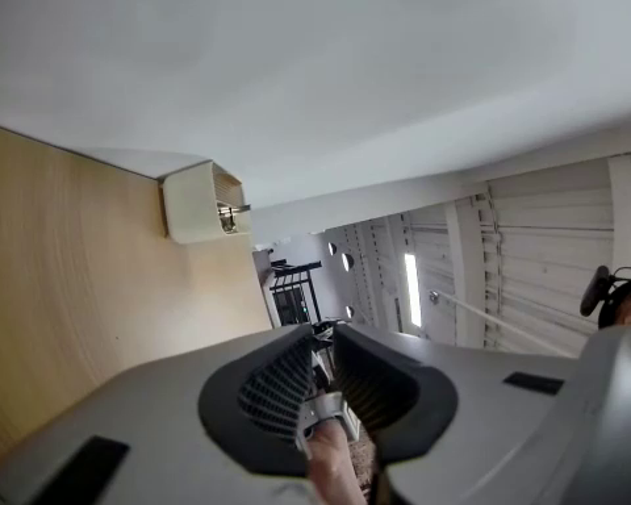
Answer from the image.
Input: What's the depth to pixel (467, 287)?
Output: 1.739 m
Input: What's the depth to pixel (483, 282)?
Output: 1.743 m
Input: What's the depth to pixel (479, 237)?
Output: 1.653 m
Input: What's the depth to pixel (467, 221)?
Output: 1.619 m
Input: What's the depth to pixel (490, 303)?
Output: 1.718 m
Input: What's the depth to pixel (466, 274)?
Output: 1.713 m
